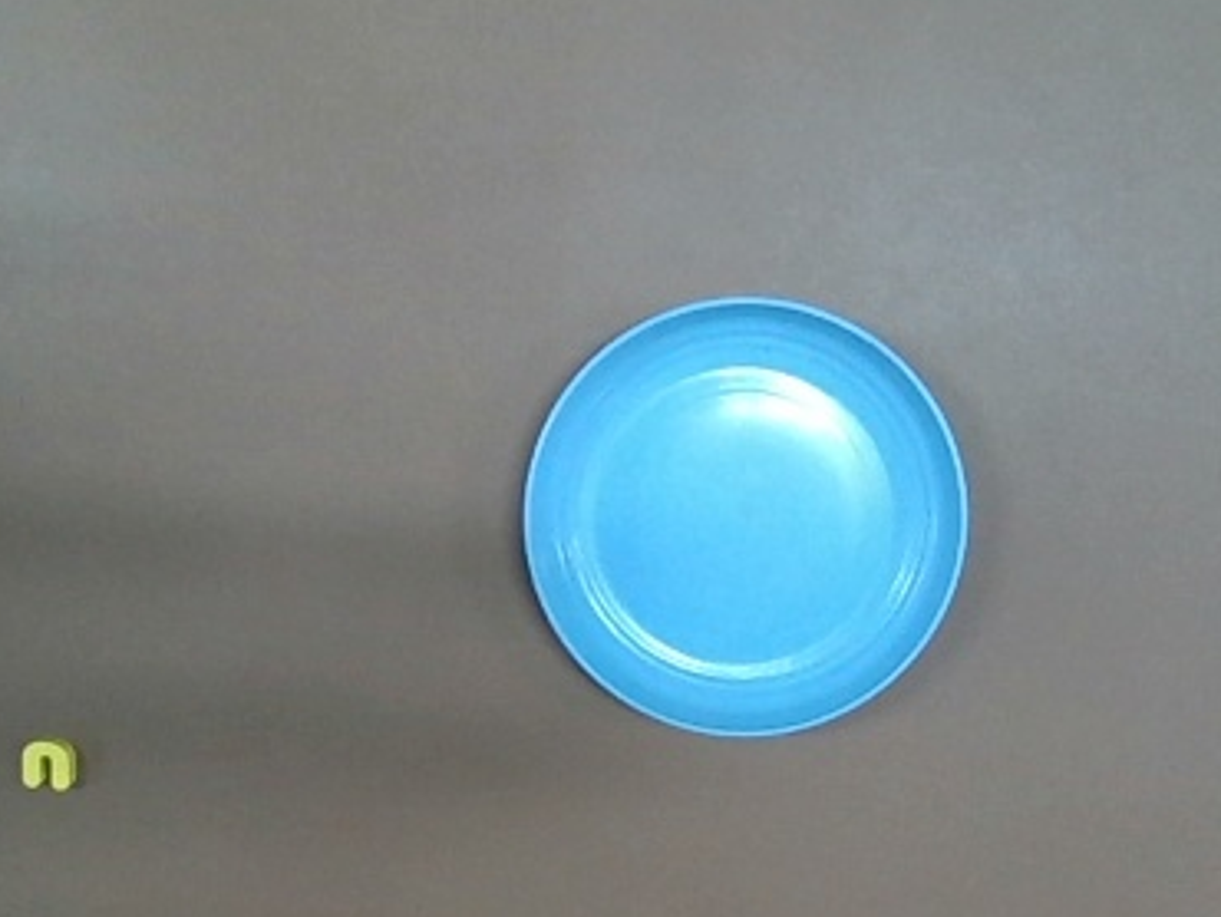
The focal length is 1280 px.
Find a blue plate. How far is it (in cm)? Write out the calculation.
Location: (744, 476)
Edges: (526, 516), (965, 516)
Span in pixels = 965 - 526 = 439 px
True span: about 19.6 cm
Distance = focal length * true span / span in pixels = 1280 * 19.6 / 439 = 57.1 cm
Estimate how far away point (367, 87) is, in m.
0.563
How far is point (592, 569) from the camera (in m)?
0.590
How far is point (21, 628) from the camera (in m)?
0.614
